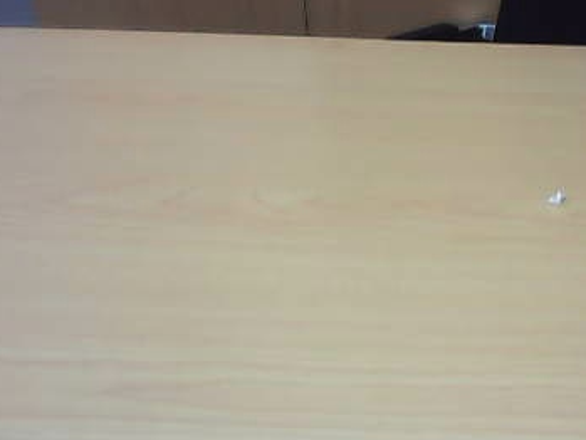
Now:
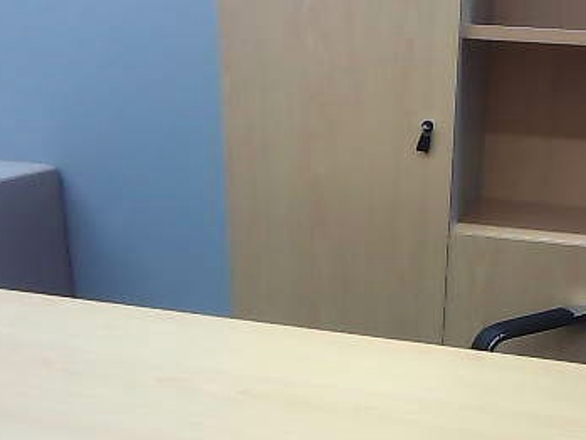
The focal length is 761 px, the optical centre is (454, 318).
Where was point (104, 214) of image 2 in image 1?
out of view
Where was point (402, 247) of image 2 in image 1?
out of view
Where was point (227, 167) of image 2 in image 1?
out of view
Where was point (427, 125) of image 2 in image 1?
out of view
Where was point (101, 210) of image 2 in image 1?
out of view
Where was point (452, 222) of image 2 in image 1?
out of view
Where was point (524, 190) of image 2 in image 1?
out of view
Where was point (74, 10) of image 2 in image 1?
out of view
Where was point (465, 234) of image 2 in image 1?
out of view
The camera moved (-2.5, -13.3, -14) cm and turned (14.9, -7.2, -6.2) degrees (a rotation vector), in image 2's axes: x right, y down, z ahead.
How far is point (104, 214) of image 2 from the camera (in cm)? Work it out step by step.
In image 1: out of view, so can't triangulate
Depth ≈ 244.8 cm
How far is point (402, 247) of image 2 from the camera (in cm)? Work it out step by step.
In image 1: out of view, so can't triangulate
Depth ≈ 172.6 cm
